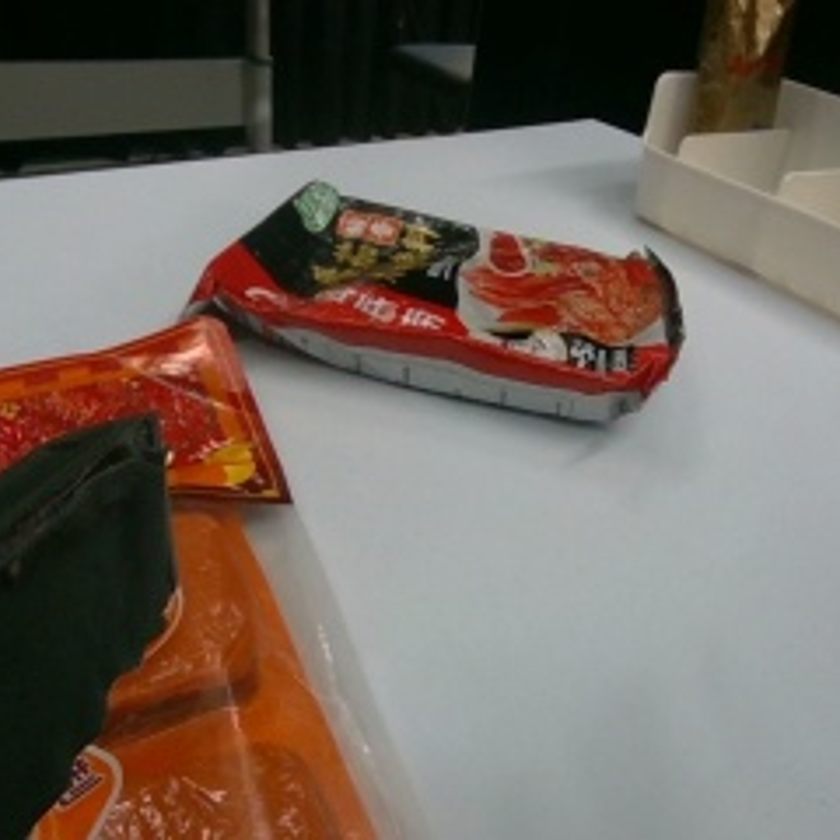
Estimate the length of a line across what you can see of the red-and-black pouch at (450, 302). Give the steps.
True size ~ 19.3 cm
Endpoints: (220, 254), (676, 350)
Size in pixels = sqrt((676 - 220)**2 + (350 - 254)**2) = 466 px
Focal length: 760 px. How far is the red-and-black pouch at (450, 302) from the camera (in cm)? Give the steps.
Depth = focal length * true size / size in pixels = 760 * 19.3 / 466 = 31.5 cm
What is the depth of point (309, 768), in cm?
17.0
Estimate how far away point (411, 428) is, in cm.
29.3
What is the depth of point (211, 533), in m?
0.214
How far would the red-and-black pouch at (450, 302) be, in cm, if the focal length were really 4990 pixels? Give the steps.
Depth = focal length * true size / size in pixels = 4990 * 19.3 / 466 = 206.7 cm
